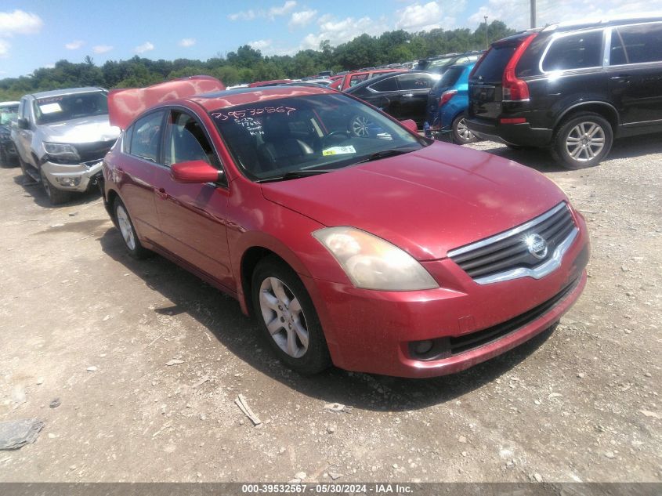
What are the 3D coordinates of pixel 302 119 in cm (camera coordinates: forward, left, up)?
(372, 21, 94)

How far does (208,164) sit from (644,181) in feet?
16.5

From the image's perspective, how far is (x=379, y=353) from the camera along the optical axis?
97.6 inches

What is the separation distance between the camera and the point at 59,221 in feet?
25.6

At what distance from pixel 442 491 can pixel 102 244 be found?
214 inches

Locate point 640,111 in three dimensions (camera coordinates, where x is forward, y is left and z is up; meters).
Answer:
(6.56, -3.99, 1.76)

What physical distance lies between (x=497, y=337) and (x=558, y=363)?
0.57 meters

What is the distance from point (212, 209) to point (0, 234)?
5774 millimetres

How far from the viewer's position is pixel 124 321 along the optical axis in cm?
410

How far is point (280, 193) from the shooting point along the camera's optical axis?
2943 mm

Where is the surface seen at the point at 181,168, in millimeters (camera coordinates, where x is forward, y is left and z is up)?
(3240, 954, 504)

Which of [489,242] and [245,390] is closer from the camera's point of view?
[489,242]

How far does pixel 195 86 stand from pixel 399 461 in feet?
25.2

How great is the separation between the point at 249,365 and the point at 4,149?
50.2ft

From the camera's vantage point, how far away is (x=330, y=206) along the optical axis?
272 centimetres

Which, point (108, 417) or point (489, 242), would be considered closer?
point (489, 242)

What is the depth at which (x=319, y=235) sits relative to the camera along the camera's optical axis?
259 cm

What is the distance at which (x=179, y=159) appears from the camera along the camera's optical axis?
3.97m

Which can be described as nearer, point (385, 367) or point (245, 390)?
point (385, 367)

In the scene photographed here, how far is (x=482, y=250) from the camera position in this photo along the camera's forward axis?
8.03ft

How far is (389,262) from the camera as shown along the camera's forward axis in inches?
94.7
